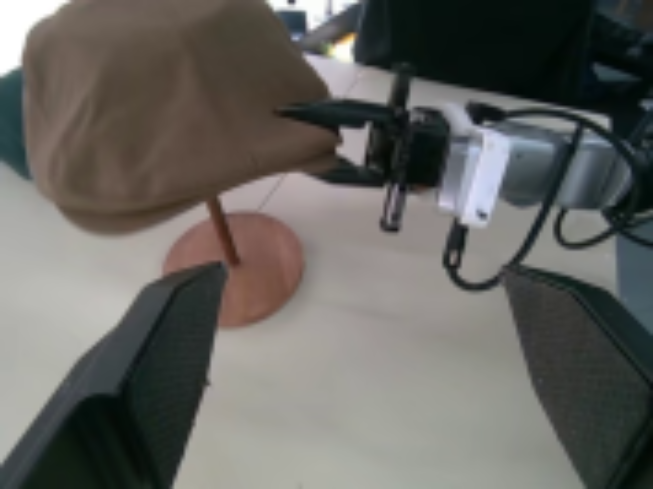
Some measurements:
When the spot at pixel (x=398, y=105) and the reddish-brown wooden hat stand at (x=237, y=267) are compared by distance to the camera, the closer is the spot at pixel (x=398, y=105).
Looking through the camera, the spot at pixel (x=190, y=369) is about 7.9 cm away.
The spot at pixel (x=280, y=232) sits 42.9 cm from the camera.
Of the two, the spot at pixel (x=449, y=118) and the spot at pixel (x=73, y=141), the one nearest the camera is the spot at pixel (x=73, y=141).
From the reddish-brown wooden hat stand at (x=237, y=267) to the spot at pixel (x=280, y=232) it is 6.1 cm.
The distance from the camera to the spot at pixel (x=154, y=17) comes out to 21.2 cm.
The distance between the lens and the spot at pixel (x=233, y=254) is 38.7 cm.
